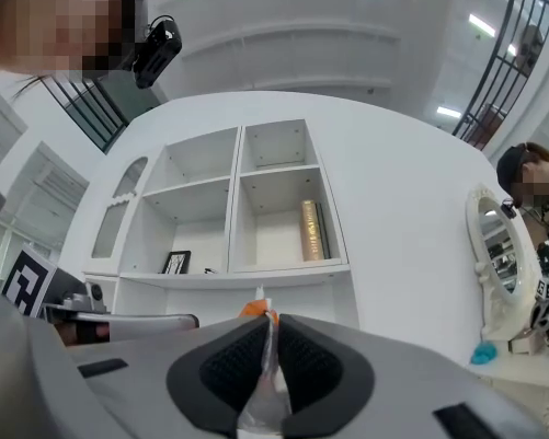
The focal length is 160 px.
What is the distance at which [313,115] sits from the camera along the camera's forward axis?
104.5 cm

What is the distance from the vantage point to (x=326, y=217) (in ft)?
1.550

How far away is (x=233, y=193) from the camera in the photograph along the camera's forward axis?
485 mm

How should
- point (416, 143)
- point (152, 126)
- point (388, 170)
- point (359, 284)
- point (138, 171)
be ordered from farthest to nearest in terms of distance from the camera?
point (152, 126) > point (416, 143) > point (388, 170) > point (138, 171) > point (359, 284)

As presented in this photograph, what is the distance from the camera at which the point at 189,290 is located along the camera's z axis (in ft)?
1.921

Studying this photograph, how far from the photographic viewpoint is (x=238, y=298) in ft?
1.812

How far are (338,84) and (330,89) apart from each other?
22.3 centimetres

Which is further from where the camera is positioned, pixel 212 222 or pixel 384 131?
pixel 384 131

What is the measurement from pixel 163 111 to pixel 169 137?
0.923m

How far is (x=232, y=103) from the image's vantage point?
1319 mm

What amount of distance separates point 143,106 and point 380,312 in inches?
167.15

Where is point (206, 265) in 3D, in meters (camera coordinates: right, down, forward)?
(-0.276, 0.185, 0.627)

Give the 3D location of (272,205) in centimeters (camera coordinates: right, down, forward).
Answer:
(-0.9, -5.7, 65.6)

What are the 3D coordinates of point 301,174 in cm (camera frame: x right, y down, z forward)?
(8.7, -14.4, 51.5)

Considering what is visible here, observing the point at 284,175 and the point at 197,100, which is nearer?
the point at 284,175

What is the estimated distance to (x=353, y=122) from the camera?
0.971 metres

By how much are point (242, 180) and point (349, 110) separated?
1.110 m

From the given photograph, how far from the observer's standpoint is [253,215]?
0.655 metres

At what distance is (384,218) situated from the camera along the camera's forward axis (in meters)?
0.610

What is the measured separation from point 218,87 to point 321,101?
325.3 centimetres

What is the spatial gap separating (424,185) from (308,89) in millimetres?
4170

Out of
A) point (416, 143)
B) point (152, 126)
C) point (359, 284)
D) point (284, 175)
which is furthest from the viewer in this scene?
point (152, 126)

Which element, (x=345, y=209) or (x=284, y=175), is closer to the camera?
(x=284, y=175)
